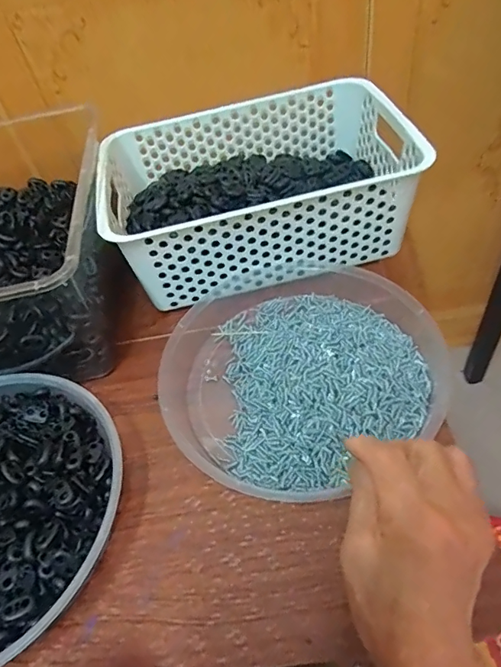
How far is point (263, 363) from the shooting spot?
41.8 centimetres

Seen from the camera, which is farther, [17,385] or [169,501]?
[17,385]

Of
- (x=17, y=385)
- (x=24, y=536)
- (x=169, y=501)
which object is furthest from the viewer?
(x=17, y=385)

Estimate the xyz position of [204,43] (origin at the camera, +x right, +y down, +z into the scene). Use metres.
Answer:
(-0.057, -0.361, 0.583)

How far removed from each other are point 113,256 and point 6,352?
0.584 feet

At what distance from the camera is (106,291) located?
0.54 metres

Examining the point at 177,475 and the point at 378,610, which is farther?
the point at 177,475

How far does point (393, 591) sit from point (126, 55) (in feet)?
2.08

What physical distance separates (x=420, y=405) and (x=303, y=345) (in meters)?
0.11

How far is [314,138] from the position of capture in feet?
1.95

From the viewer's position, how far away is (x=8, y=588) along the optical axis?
31.7cm

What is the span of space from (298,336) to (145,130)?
319mm

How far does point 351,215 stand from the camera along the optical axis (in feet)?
1.47

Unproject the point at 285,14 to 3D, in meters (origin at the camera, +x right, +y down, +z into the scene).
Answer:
(0.042, -0.382, 0.561)

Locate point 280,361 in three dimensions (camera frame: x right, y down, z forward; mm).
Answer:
(26, 24, 407)

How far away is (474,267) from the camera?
0.94 m

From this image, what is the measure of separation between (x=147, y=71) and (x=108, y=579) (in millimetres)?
578

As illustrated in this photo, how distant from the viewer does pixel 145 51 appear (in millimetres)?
584

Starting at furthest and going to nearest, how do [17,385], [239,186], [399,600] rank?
[239,186], [17,385], [399,600]

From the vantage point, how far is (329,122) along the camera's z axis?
23.03 inches

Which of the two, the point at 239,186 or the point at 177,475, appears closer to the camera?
the point at 177,475

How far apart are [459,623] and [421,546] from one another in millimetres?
41

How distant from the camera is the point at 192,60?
1.954ft
